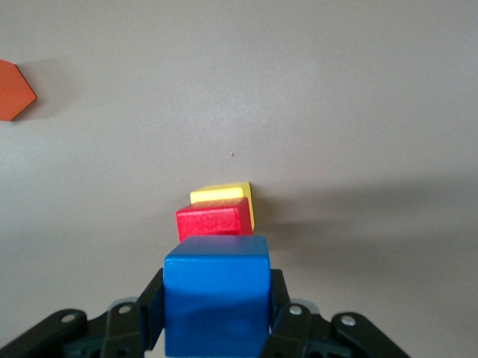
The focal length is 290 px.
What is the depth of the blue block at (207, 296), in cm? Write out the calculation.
Physical size: about 4.8 cm
Opposite edges: (164, 296), (269, 296)
Size in the image = 269 - 164 = 105 px
Depth = focal length * physical size / size in the image = 290 * 4.8 / 105 = 13.3 cm
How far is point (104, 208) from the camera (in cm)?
34.1
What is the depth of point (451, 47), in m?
0.262
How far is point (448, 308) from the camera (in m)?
0.287
